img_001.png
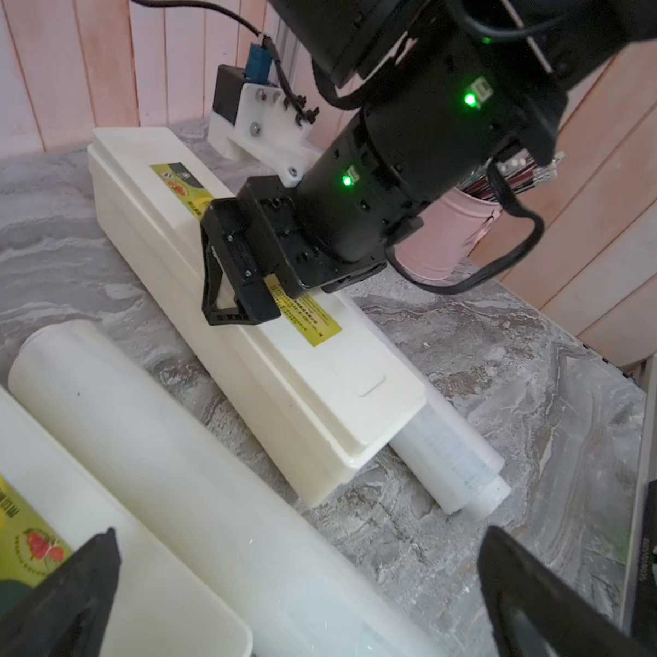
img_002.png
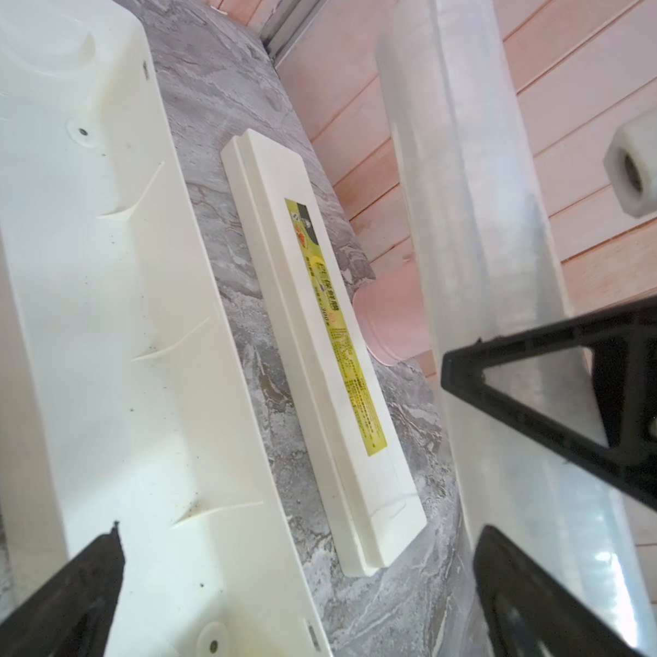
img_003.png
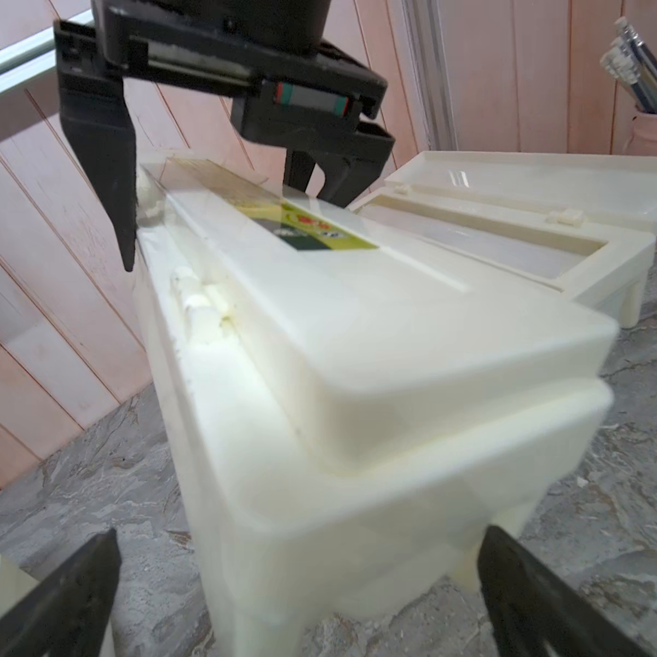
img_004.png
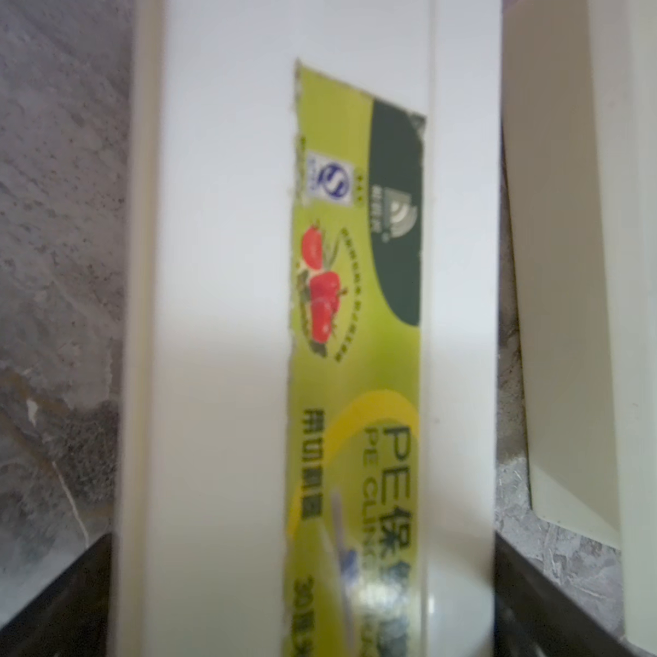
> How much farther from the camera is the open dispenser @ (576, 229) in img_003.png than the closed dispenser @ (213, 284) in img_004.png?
22.3 cm
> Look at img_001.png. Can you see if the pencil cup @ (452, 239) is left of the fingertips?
No
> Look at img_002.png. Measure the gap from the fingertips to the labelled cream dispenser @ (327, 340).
About 19.7 cm
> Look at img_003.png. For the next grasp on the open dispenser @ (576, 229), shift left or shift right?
Right
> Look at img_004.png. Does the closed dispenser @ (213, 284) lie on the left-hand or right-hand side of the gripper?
Left
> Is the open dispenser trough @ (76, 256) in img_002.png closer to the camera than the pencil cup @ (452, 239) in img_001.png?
Yes
